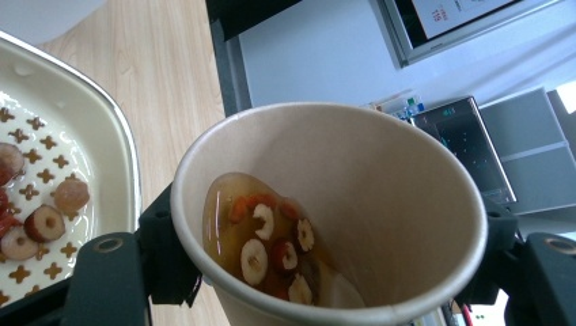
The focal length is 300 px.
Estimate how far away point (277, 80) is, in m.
1.639
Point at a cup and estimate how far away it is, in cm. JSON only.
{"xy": [326, 218], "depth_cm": 12.8}
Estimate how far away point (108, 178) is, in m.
0.165
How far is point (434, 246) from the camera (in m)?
0.080
